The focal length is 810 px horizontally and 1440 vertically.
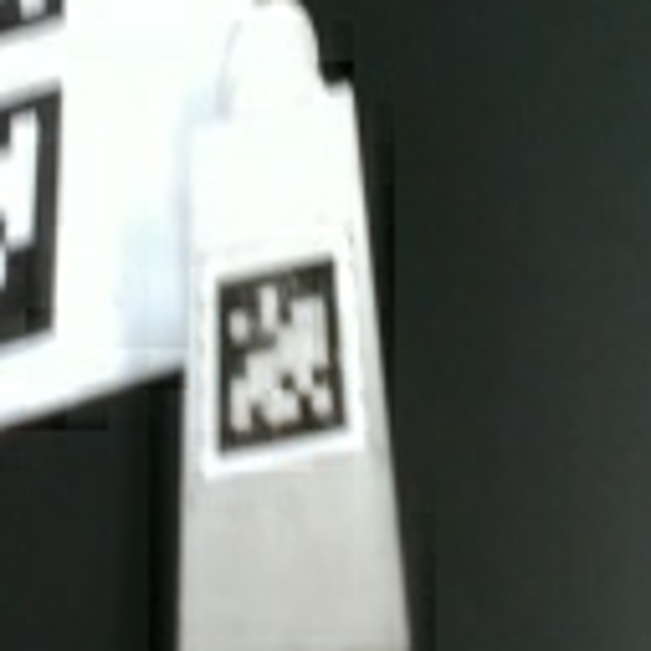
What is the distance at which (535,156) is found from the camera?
176 mm

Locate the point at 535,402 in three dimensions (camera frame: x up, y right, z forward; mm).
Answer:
(-8, 39, 153)

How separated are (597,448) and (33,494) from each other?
0.345ft

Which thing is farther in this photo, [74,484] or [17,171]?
[17,171]

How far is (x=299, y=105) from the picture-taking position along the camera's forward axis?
14.3 centimetres

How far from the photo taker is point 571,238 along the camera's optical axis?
0.167m

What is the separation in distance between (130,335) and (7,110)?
5.8 centimetres

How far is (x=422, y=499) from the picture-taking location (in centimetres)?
14.7

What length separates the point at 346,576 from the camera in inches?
4.26

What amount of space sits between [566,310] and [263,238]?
0.208 feet

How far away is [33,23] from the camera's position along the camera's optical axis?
20.7 cm

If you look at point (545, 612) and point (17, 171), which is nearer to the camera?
point (545, 612)

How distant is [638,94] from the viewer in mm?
181

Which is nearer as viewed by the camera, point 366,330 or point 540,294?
point 366,330

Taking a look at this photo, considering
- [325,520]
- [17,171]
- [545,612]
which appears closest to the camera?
[325,520]

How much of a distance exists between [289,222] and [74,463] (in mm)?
54

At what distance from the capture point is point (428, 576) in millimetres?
142

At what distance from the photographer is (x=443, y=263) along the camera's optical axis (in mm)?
167

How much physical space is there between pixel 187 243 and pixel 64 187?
3.3 cm

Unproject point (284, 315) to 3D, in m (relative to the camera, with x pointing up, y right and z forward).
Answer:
(0.001, -0.006, 0.126)

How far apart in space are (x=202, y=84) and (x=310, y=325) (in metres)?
0.080

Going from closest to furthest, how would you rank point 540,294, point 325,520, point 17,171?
1. point 325,520
2. point 540,294
3. point 17,171

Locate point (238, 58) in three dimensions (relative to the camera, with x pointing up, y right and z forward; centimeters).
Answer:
(3.0, -1.7, 15.9)
